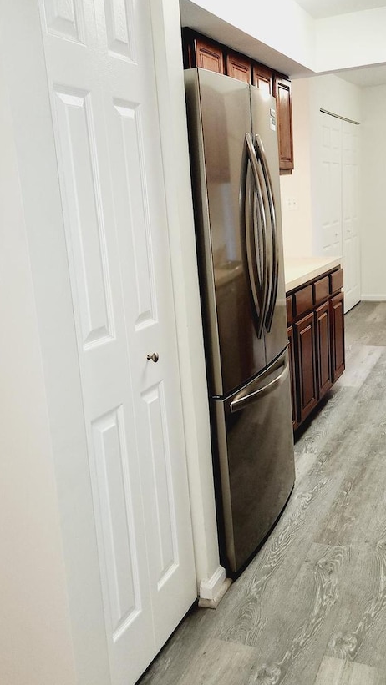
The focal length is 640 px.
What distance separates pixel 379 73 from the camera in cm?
625

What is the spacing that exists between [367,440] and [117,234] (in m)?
2.34

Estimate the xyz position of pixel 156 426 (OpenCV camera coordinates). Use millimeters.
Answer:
(-108, 253, 1931)

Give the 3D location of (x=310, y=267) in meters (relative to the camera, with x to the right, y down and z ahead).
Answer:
(0.70, -0.45, 3.82)

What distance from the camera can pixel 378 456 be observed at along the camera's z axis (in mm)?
3315

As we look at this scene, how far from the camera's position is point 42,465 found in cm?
143

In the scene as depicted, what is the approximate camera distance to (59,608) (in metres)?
1.49

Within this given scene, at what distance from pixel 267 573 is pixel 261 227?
130 centimetres

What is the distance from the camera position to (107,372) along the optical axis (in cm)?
165

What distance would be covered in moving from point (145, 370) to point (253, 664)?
946 millimetres

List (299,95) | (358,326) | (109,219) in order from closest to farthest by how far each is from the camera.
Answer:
(109,219) < (299,95) < (358,326)

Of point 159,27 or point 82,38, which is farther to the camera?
point 159,27

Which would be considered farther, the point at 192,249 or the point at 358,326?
the point at 358,326

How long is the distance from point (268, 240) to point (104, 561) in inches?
54.3

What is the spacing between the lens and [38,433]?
4.65 ft

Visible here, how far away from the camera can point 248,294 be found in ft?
7.71

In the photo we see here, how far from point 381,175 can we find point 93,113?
20.6ft

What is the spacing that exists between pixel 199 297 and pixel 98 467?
0.73 meters

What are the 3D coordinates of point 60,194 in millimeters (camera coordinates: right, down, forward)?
(-296, -331, 1453)

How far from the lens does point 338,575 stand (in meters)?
2.33

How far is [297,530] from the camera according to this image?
2.67m

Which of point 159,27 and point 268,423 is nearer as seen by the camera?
point 159,27

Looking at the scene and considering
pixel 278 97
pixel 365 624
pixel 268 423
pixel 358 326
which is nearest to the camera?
pixel 365 624
